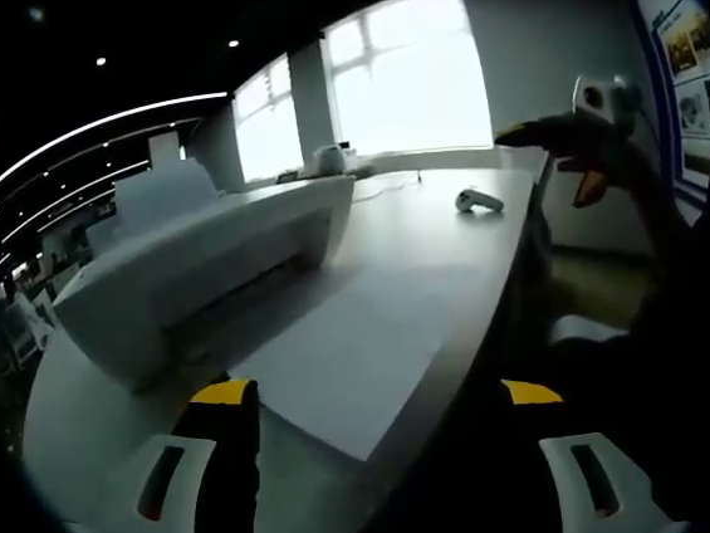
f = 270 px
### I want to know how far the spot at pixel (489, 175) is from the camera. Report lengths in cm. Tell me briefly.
The spot at pixel (489, 175) lies at roughly 126 cm from the camera.

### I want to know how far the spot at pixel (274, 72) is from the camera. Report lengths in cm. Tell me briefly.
The spot at pixel (274, 72) lies at roughly 301 cm from the camera.

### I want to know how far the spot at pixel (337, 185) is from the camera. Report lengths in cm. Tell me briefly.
The spot at pixel (337, 185) lies at roughly 36 cm from the camera.

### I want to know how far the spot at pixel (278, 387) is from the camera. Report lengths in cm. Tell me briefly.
The spot at pixel (278, 387) lies at roughly 17 cm from the camera.

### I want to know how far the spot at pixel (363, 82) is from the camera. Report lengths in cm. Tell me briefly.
The spot at pixel (363, 82) lies at roughly 236 cm from the camera.

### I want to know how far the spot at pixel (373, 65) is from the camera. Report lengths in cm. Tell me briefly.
The spot at pixel (373, 65) lies at roughly 219 cm from the camera.

